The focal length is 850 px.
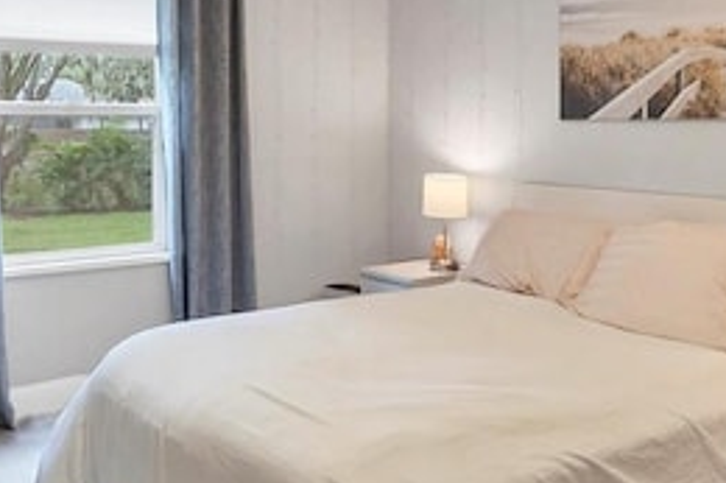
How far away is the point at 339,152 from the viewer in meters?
4.75

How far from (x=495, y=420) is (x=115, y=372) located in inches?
46.4

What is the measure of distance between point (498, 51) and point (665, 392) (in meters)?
2.33

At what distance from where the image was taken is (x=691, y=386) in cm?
237

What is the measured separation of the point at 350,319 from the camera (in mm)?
3038

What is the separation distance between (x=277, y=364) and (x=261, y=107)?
2.23m

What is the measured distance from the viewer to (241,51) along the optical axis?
13.7 ft

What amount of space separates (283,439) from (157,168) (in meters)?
2.59

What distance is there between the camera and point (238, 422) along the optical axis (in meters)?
2.07

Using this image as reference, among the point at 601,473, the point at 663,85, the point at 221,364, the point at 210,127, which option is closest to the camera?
the point at 601,473

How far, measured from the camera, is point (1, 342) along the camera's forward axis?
11.9 feet

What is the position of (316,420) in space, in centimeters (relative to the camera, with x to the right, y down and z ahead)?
(-11, 41, 203)

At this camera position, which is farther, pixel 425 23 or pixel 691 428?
pixel 425 23

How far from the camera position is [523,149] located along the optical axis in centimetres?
413

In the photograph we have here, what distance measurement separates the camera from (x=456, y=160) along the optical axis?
4.52 m

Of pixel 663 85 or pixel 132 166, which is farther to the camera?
pixel 132 166

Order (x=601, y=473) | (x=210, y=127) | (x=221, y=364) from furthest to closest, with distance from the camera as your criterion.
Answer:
(x=210, y=127)
(x=221, y=364)
(x=601, y=473)

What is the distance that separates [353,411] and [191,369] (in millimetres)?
595

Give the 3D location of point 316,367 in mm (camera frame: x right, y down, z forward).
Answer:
(-132, 347, 2450)

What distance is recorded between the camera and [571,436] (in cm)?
202

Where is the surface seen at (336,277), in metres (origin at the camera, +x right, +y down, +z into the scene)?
(-0.15, 0.19, 4.83)

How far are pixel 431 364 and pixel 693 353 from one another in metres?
0.81

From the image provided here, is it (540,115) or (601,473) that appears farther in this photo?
(540,115)
